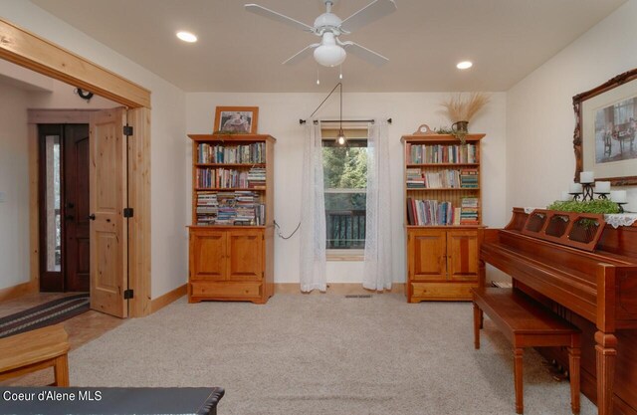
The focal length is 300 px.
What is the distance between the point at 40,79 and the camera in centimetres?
372

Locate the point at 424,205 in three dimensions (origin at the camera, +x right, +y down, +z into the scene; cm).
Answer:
(127, -2, 362)

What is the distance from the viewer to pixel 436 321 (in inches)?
115

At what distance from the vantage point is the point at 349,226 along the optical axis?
13.7ft

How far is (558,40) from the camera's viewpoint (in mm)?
2576

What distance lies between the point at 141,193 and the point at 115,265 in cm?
79

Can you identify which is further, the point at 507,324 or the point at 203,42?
the point at 203,42

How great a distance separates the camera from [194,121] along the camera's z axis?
397cm

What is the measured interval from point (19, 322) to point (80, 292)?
1.06m

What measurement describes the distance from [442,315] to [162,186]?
3342mm

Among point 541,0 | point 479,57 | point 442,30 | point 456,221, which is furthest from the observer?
point 456,221

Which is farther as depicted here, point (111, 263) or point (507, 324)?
point (111, 263)

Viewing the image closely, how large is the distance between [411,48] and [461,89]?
1341 millimetres

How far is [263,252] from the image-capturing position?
350 centimetres

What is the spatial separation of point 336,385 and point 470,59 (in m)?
3.08

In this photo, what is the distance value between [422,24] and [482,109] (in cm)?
197

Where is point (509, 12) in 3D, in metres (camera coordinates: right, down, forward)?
(1.38, -1.41, 2.19)

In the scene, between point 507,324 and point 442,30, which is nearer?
point 507,324

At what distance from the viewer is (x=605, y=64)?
230cm

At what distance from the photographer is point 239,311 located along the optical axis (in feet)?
10.7

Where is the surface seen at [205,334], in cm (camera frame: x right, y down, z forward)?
(-100, 112, 268)

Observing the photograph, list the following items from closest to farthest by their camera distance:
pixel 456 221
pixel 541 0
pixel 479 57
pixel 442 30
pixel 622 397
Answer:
pixel 622 397, pixel 541 0, pixel 442 30, pixel 479 57, pixel 456 221

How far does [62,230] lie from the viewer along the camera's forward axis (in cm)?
395
